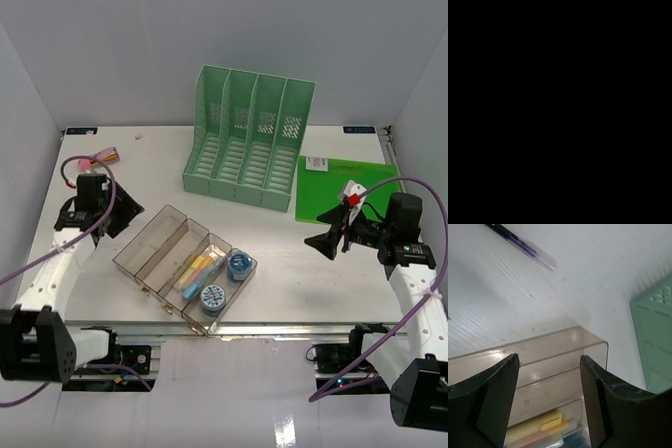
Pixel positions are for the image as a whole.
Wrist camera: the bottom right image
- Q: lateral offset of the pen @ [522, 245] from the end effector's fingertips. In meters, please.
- 0.034m to the left or so.
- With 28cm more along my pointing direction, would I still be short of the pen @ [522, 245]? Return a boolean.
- False
